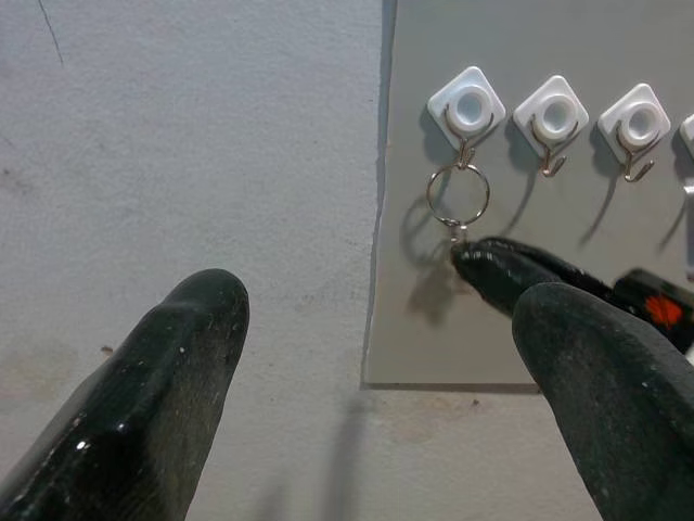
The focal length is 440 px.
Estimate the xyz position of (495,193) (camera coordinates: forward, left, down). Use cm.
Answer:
(30.1, -9.8, -4.2)

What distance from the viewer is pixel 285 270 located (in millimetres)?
306

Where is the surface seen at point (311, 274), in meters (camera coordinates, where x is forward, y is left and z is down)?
(0.308, 0.029, 0.013)

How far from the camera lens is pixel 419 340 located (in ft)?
1.077

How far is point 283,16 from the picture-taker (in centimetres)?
26.7

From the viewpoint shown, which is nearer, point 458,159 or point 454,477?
point 458,159

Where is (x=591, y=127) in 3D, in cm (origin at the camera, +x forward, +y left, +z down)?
(29.4, -16.1, -8.6)

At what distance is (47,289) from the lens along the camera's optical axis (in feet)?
0.958

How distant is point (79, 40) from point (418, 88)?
20.7 cm

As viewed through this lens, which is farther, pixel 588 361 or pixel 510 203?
pixel 510 203

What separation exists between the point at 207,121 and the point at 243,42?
2.06 inches

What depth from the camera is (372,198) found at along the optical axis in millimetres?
299

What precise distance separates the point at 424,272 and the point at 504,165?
0.300 feet

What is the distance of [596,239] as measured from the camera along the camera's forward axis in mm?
317

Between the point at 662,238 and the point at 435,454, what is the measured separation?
24.2 centimetres

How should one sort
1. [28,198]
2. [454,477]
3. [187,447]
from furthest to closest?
[454,477] > [28,198] > [187,447]

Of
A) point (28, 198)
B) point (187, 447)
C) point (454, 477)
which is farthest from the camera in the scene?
point (454, 477)

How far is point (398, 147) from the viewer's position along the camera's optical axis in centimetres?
29.1

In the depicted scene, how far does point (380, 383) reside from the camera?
1.103ft

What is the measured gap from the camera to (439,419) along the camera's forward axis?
35.0cm

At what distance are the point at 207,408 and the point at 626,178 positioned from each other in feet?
1.073

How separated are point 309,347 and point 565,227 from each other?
0.204 m
